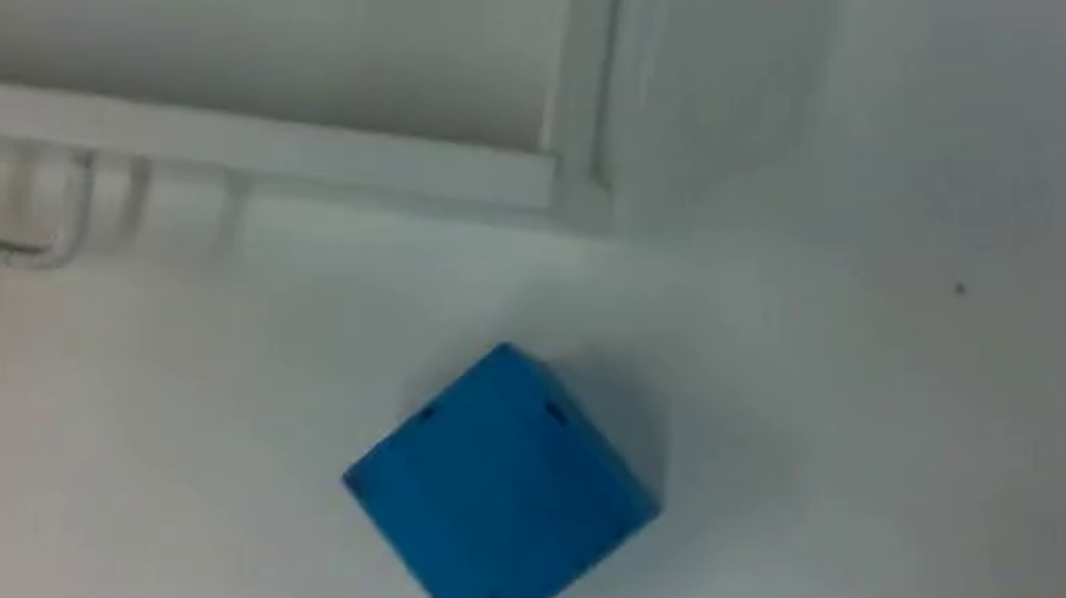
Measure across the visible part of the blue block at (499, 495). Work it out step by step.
Real span ≈ 5.0 cm
Opposite edges: (426, 407), (570, 582)
Span in pixels = √((570 - 426)² + (582 - 407)²) = 227 px
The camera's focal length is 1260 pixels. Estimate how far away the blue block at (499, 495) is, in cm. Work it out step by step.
Depth = focal length · real span / span in pixels = 1260 · 5.0 / 227 = 27.8 cm
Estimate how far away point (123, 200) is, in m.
0.348
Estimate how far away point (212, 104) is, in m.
0.346
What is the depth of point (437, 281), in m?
0.329
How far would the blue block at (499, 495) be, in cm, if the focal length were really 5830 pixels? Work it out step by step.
Depth = focal length · real span / span in pixels = 5830 · 5.0 / 227 = 128.4 cm
